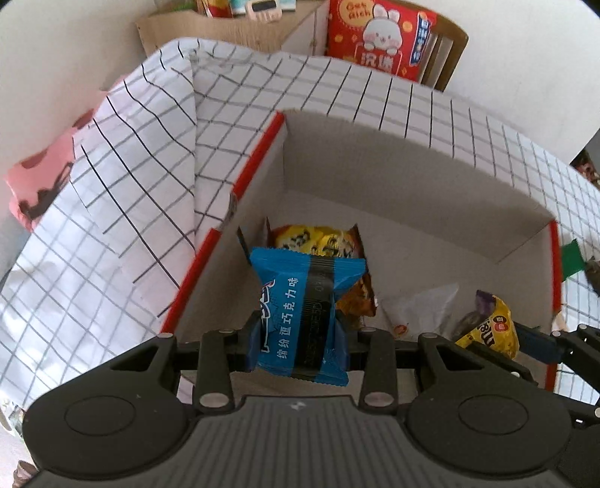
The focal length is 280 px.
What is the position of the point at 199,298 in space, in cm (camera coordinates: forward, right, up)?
(16.9, -6.2, -3.0)

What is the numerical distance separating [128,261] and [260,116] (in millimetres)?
252

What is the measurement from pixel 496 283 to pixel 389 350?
26.4cm

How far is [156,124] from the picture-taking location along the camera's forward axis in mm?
325

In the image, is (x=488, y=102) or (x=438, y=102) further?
(x=488, y=102)

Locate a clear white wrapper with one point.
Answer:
(419, 307)

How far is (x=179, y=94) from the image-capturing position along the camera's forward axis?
13.36 inches

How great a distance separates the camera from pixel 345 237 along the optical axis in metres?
0.22

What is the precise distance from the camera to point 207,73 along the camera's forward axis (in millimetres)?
363

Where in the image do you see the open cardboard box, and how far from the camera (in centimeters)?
[412, 161], 21.5 centimeters

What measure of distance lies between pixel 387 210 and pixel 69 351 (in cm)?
37.4

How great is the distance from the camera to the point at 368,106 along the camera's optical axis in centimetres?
36.9

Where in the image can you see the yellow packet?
(488, 326)

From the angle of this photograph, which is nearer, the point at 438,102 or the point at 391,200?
the point at 391,200

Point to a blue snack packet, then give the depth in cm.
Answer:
[304, 311], 12.5 cm

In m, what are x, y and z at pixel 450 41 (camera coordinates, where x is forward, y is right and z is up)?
(0.636, 0.513, 0.697)

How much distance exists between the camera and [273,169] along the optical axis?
0.23 m

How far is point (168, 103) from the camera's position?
13.12 inches

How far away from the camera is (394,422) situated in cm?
5.1

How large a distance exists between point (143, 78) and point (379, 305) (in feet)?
1.58

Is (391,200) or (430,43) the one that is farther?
(430,43)
